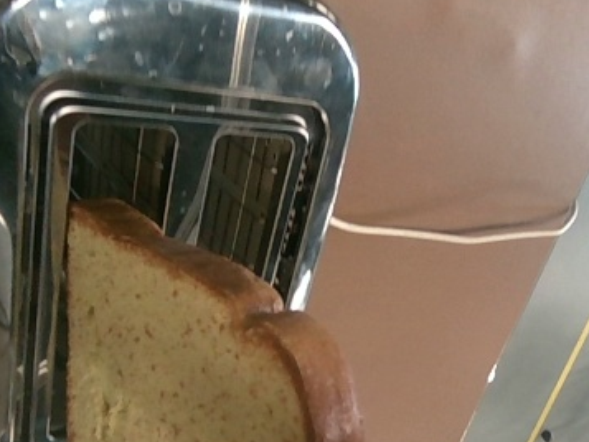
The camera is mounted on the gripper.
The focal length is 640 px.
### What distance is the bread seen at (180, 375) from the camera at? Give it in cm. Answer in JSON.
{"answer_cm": 18.9}

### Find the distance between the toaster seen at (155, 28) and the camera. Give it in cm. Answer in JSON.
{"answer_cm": 22.5}

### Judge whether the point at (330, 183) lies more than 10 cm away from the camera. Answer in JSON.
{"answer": true}

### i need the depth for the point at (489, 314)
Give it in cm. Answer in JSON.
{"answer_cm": 78.0}

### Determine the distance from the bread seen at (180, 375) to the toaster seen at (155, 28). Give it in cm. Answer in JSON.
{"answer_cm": 11.6}

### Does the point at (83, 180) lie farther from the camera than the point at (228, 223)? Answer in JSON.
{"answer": false}

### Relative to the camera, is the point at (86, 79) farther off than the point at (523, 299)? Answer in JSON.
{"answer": false}

